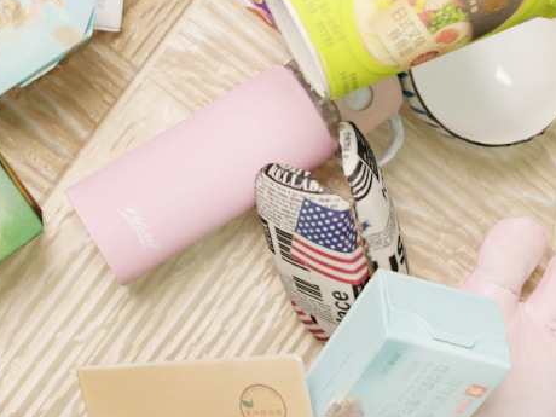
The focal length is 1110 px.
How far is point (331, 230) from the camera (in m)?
0.601
